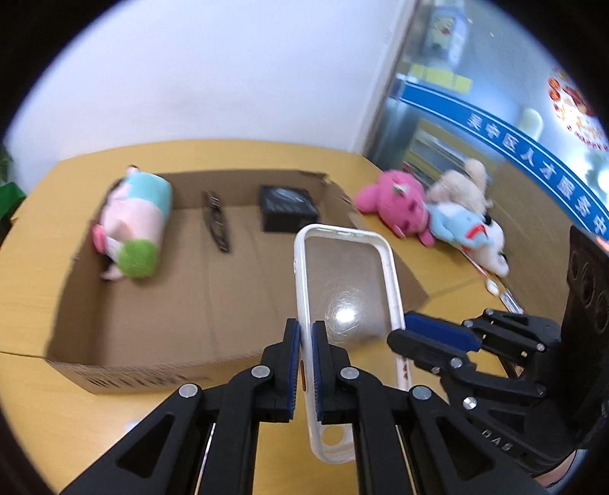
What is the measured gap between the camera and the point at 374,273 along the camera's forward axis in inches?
5.91

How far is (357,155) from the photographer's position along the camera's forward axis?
3.231 feet

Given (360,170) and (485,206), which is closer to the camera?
(485,206)

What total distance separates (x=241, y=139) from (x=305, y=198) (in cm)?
54.9

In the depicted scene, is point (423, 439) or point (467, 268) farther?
point (467, 268)

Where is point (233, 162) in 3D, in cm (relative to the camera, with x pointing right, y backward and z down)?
(-20.6, -60.7, -29.2)

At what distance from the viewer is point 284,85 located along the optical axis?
0.68 m

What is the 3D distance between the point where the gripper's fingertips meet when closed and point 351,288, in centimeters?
3.7

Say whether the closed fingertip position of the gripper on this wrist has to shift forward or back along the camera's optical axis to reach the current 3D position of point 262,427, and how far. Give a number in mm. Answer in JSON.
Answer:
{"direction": "forward", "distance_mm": 66}

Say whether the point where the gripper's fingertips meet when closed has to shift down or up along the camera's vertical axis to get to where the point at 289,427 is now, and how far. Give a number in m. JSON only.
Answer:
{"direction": "down", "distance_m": 0.136}

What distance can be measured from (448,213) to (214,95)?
2.721 feet

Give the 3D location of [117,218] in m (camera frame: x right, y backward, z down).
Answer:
(-0.236, -0.221, -0.057)

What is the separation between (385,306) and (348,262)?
3.7cm

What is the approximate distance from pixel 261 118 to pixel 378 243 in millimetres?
825

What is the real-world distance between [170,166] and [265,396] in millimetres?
653

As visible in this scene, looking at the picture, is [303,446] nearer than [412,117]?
Yes

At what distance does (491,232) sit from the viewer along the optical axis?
18.72 inches

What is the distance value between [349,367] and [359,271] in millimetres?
79

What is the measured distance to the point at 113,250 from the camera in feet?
0.73

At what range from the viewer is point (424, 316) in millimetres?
143

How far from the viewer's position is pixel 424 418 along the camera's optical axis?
0.165 feet

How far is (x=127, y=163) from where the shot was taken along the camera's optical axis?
1.628ft

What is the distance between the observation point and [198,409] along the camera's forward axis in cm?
5.7

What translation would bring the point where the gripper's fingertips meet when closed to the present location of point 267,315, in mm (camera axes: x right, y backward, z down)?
(-49, -162, 31)

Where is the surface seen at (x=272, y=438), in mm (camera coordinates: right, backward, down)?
(-34, -190, 178)

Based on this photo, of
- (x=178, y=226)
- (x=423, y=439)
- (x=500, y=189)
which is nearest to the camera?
(x=423, y=439)

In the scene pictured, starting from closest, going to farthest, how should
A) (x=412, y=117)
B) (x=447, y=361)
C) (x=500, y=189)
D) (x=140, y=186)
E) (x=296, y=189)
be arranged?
(x=447, y=361)
(x=140, y=186)
(x=296, y=189)
(x=500, y=189)
(x=412, y=117)
